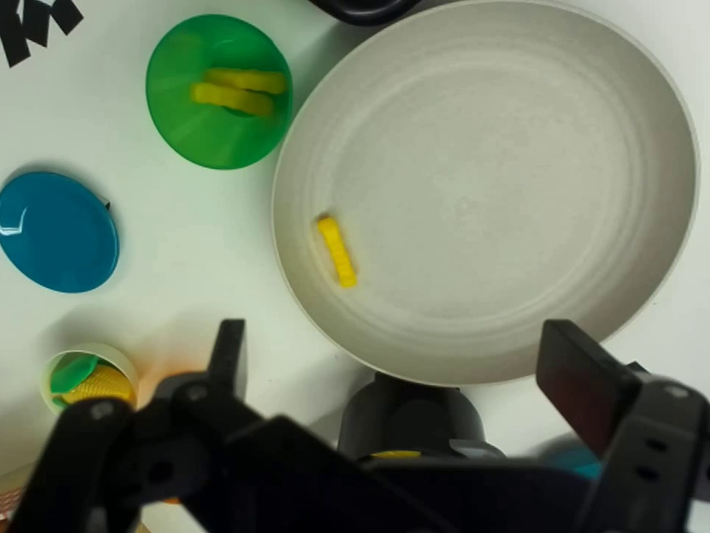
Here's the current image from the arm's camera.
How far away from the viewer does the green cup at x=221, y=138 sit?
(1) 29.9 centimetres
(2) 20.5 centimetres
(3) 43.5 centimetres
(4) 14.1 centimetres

1

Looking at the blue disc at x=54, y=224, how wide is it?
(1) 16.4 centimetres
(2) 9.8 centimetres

2

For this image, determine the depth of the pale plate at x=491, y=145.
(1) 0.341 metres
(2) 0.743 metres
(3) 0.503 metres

1

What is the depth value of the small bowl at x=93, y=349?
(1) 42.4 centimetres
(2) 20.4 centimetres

1

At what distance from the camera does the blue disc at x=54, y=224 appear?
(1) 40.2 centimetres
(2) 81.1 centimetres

1

